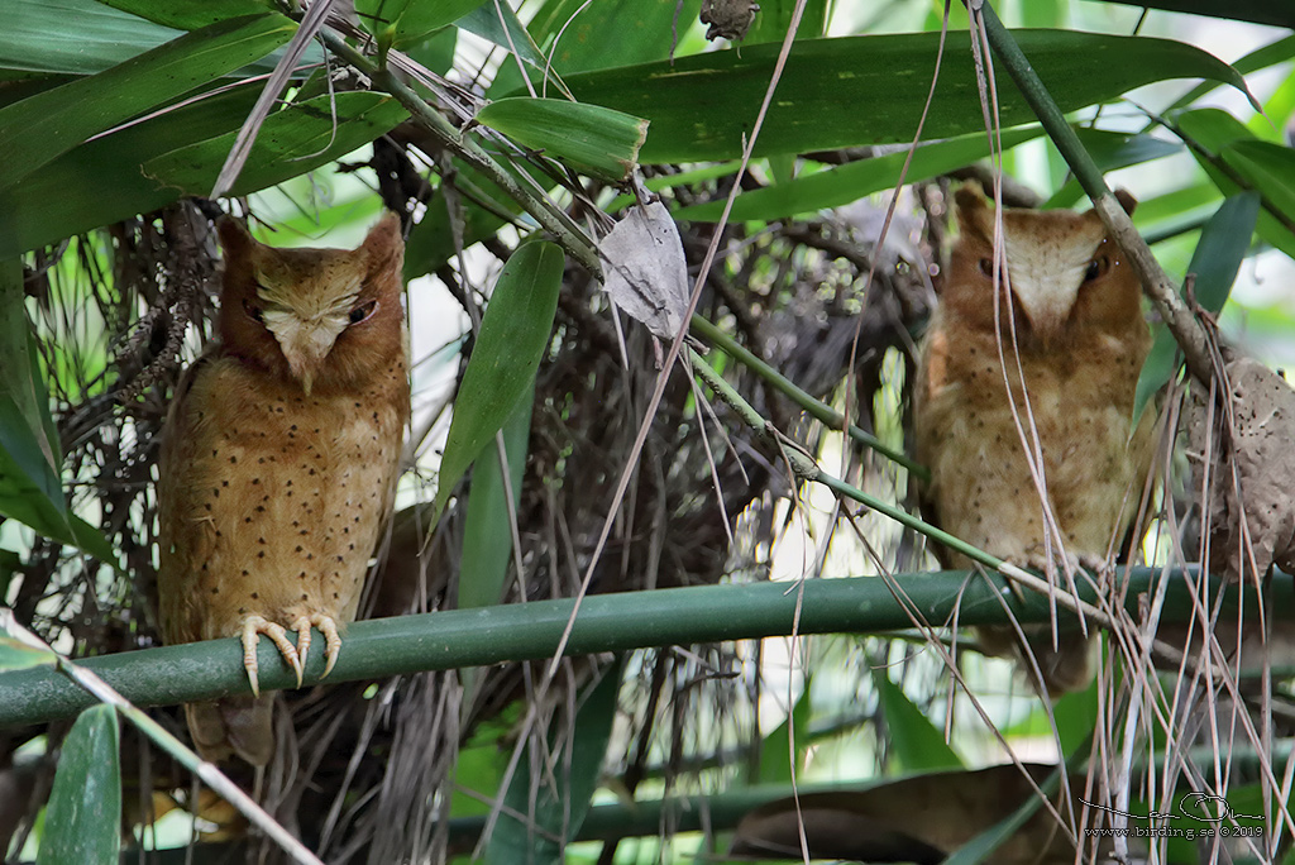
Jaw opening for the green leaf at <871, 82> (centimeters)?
Approx. 3.4 centimeters.

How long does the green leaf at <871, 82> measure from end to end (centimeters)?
Approx. 22.6 centimeters.

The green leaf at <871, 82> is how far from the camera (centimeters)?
Approx. 60.1 centimeters.

